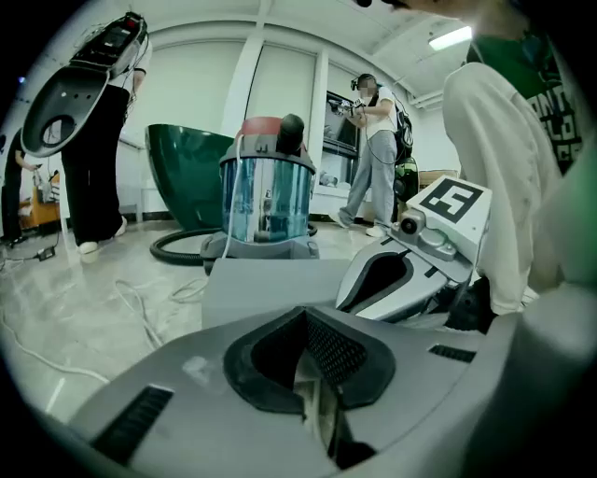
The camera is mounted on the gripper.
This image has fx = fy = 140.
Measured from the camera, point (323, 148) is 181cm away.
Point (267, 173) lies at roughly 33cm from the camera.
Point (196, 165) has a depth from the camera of 61cm.
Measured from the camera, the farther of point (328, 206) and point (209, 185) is point (328, 206).
